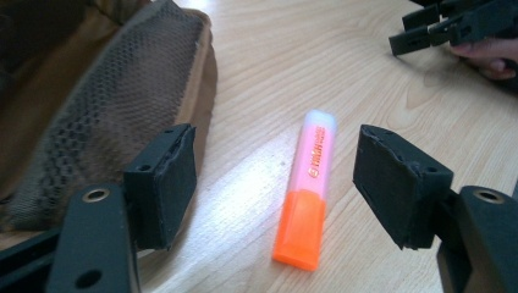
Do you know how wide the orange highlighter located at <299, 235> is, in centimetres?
2.2 cm
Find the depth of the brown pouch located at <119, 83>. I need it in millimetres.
146 mm
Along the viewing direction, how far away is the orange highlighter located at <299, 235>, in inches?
5.6 in
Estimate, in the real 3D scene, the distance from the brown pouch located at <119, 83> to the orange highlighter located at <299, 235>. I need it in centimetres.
13.0 cm
